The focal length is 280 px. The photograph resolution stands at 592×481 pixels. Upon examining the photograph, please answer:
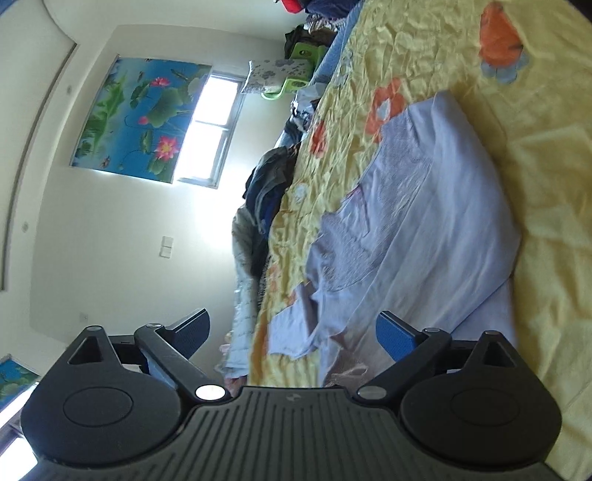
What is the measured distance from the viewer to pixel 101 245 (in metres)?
2.018

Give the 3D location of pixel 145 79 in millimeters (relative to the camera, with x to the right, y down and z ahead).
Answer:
(-1427, -1630, 2015)

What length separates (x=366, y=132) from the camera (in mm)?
343

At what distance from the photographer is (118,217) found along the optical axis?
2.052 metres

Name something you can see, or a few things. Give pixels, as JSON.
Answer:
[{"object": "window", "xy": [211, 130]}, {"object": "yellow bedspread", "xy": [548, 185]}]

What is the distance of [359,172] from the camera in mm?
349

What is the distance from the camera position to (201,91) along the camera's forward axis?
7.060 feet

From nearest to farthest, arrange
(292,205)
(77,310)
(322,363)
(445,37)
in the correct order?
(445,37)
(322,363)
(292,205)
(77,310)

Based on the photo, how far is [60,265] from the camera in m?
1.906

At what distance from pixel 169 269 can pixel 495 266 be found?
93.46 inches

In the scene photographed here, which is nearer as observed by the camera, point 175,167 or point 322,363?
point 322,363

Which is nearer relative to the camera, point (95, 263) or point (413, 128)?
point (413, 128)

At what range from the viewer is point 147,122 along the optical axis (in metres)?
2.059

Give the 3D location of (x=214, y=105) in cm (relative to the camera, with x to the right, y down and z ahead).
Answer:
(-72.7, -130.7, 221.9)

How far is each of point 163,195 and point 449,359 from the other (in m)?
2.426

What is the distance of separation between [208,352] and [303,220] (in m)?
2.136

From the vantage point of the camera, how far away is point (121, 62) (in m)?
1.932

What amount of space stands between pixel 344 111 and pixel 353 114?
53 millimetres
